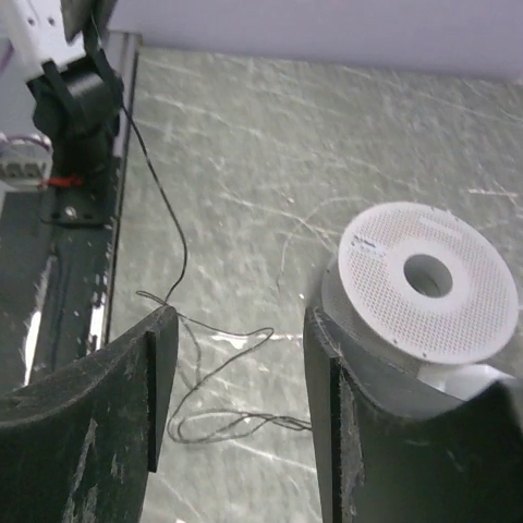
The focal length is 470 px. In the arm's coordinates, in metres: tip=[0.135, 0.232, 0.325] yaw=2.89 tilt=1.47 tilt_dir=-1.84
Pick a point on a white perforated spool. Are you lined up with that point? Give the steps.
White perforated spool: pixel (451, 329)
Spot straight below the gripper: (189, 486)
Error right in the picture ≈ 0.242 m
Error up in the picture ≈ 0.139 m
Picture right, in the arm's axes = (cos(yaw), sin(yaw)) = (cos(2.89), sin(2.89)) = (-0.969, 0.249)
Picture up, in the arm's axes = (-sin(yaw), cos(yaw)) = (-0.249, -0.969)
Move = error right × picture right + error up × picture up = 0.242 × (-0.969, 0.249) + 0.139 × (-0.249, -0.969) = (-0.269, -0.074) m
Goal = tip + move = (0.135, 0.232) + (-0.269, -0.074) = (-0.134, 0.158) m
Distance to move = √((-0.269)² + (-0.074)²) = 0.279 m
Lined up (within 0.02 m)? 0.279 ≥ 0.02, so no
